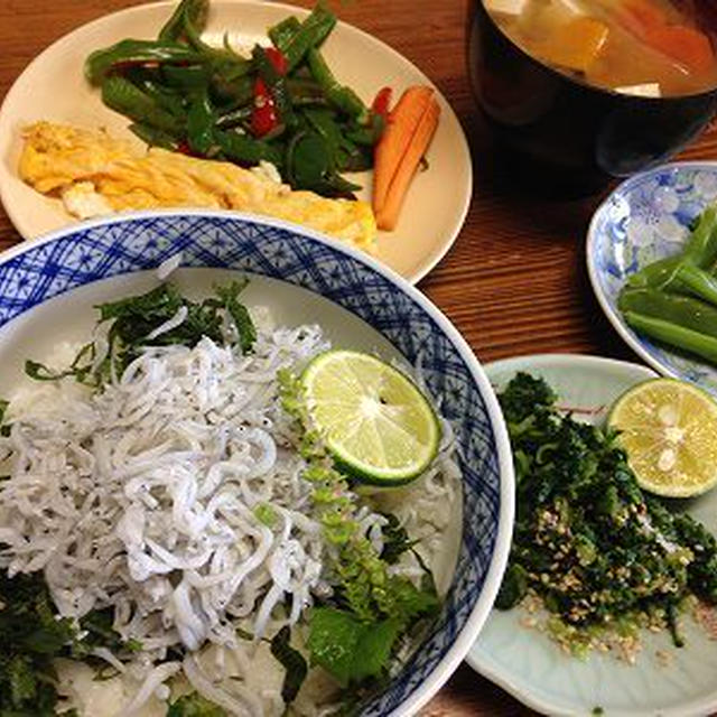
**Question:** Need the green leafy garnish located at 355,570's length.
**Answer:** around 9.1 cm

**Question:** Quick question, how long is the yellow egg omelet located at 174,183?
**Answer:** around 13.9 cm

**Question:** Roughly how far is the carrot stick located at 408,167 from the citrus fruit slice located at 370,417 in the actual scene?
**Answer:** around 17.2 cm

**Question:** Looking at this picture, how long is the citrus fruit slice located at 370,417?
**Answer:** around 4.8 cm

